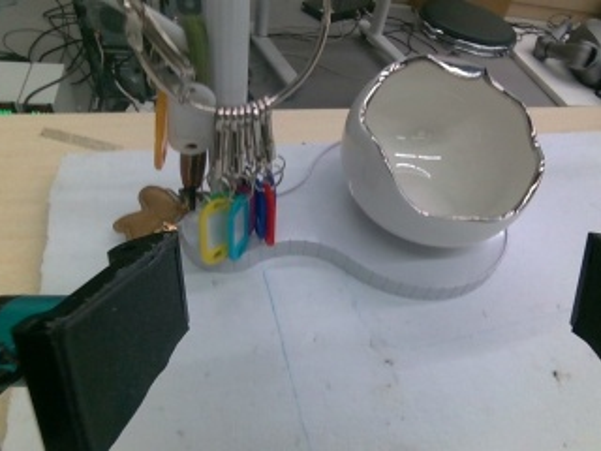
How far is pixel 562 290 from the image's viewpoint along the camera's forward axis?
0.983 ft

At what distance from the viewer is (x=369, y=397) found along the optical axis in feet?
0.76

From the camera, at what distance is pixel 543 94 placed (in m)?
1.91

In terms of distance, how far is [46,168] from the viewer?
0.34m

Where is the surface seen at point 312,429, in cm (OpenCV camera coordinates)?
(0.7, 10.8, 21.6)

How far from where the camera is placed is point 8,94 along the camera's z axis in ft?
3.68

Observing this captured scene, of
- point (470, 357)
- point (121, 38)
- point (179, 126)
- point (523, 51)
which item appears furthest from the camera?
point (523, 51)

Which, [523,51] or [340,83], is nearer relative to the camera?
[340,83]

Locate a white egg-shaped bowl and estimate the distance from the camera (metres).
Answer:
[442, 156], 0.317 metres

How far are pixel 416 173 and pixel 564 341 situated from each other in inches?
6.40

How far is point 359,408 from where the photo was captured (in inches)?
8.89

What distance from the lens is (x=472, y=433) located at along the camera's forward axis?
8.75 inches

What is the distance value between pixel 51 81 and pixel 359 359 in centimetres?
127.0

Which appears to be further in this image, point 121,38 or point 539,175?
point 121,38

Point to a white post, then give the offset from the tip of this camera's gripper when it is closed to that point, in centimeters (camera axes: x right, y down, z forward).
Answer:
(228,47), offset (-5.2, -8.6, 7.2)

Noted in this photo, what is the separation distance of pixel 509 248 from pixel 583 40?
87.95 inches

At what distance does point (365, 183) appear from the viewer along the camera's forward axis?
10.06 inches

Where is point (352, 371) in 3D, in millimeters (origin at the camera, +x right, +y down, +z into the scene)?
(31, 86, 240)

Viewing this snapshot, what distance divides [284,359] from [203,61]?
0.540ft
